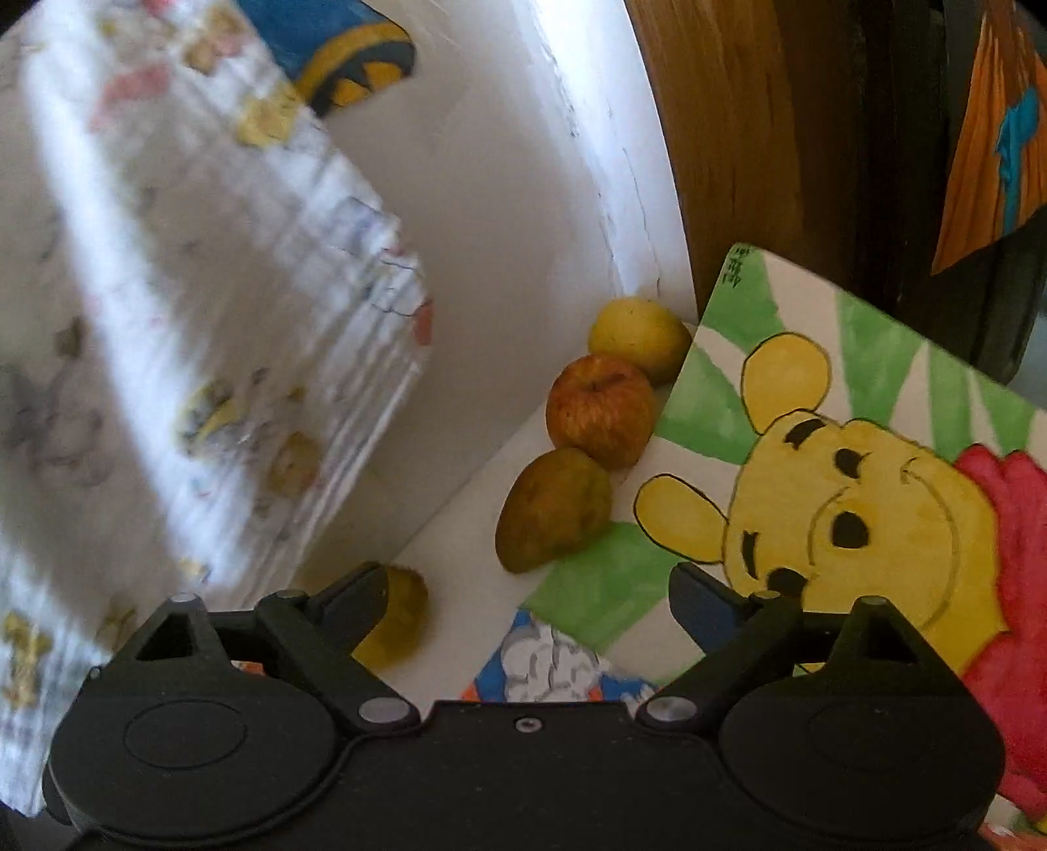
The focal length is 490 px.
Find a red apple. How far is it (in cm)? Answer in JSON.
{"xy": [599, 409], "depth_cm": 26.6}
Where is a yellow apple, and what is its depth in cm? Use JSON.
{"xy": [638, 337], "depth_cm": 29.0}
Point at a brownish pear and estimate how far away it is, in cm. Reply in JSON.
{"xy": [557, 510], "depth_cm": 24.3}
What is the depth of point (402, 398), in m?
0.24
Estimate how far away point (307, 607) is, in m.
0.09
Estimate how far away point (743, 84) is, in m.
0.17
